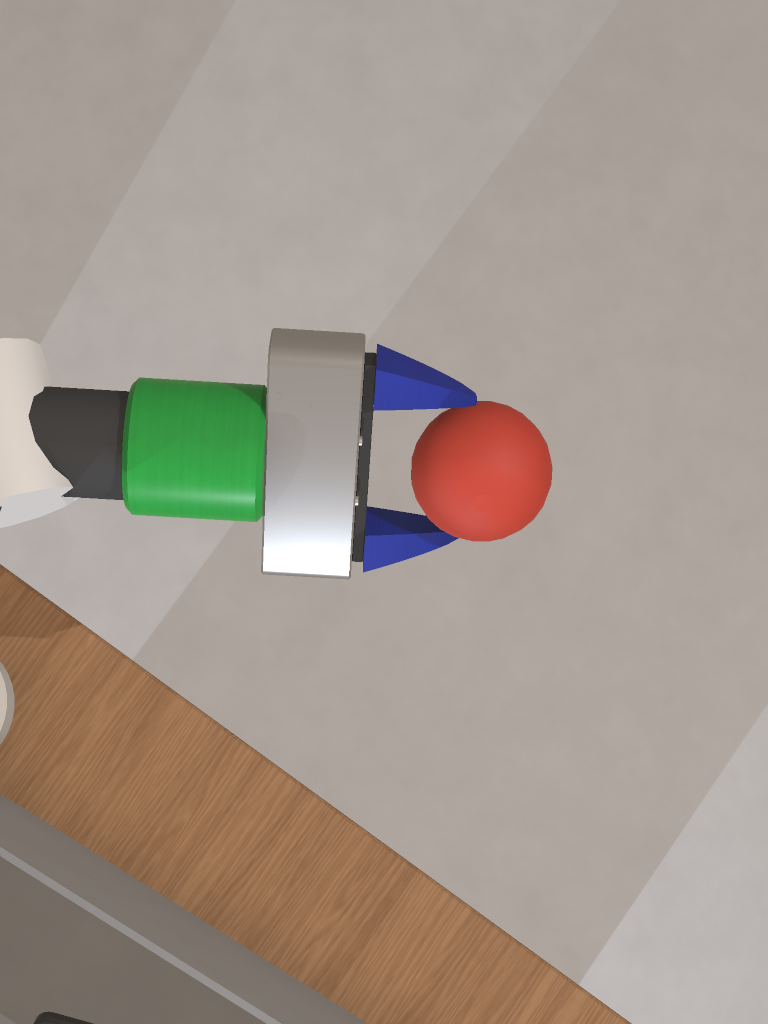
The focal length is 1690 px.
Seen from the camera, the surface at [233, 449] lies at a depth of 81.8 cm.
Comparing the surface at [487, 547] with the surface at [124, 993], the nearer to the camera is the surface at [124, 993].
When the surface at [218, 843] and the surface at [98, 446] are compared by distance to the camera, the closer is the surface at [98, 446].
When the surface at [7, 971] and the surface at [200, 43] are compared by distance to the camera, the closer is the surface at [7, 971].
